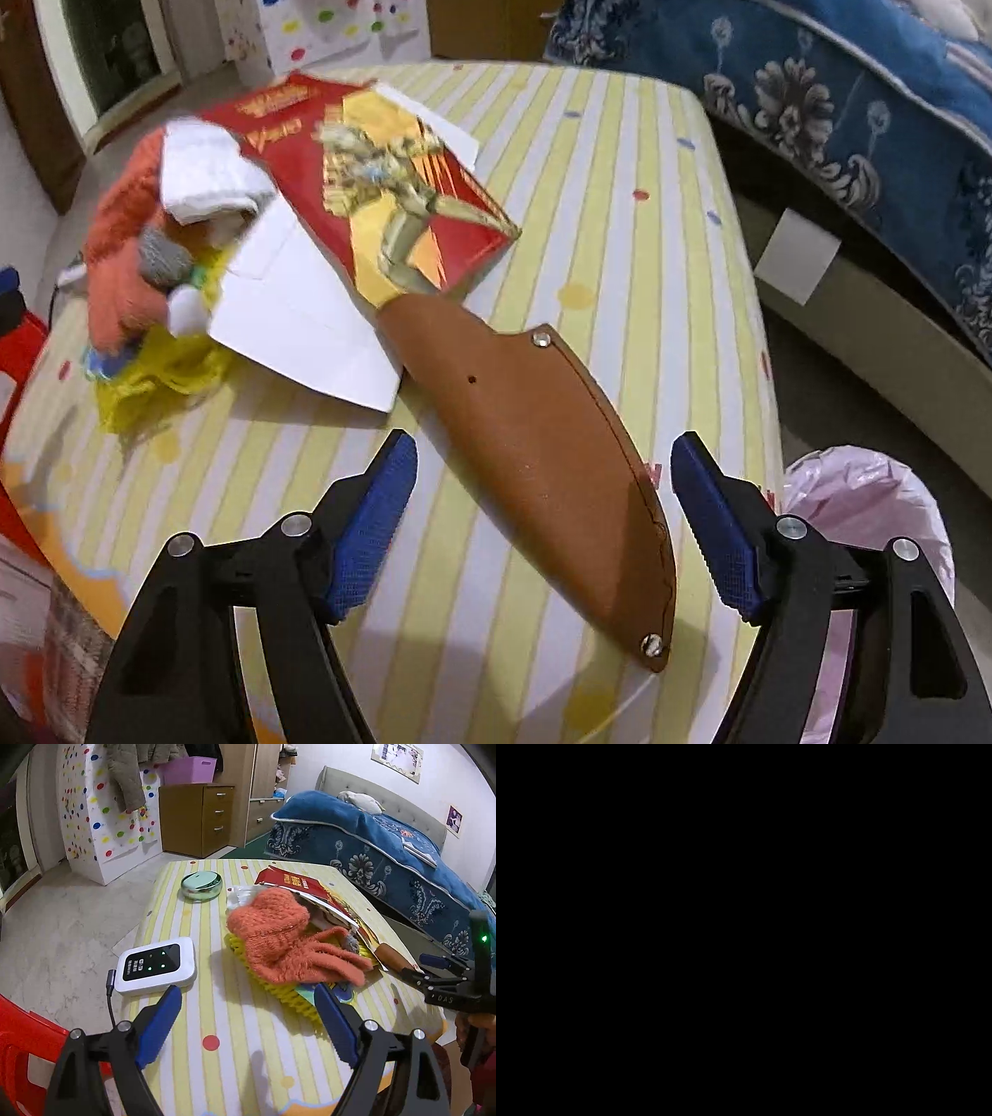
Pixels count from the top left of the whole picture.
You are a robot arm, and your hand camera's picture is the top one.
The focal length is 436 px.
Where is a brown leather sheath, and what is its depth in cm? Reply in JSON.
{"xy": [552, 456], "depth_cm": 12.9}
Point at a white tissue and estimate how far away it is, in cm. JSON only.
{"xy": [209, 177], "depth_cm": 12.5}
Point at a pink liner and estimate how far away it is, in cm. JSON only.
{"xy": [870, 512], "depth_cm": 30.5}
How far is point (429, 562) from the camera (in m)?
0.117
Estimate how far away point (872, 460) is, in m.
0.286
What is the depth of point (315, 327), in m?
0.135
